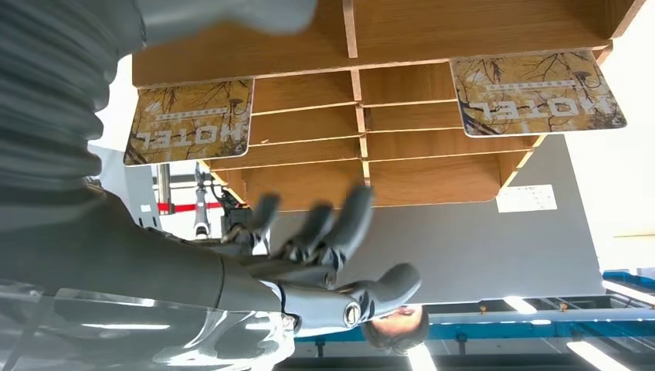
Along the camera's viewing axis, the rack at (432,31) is 0.137 meters out.
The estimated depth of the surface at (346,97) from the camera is 0.166 meters.
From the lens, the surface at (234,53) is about 0.149 meters away.
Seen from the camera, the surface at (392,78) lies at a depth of 0.165 meters.
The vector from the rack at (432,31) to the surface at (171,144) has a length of 0.121 meters.
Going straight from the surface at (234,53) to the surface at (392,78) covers 0.076 meters.
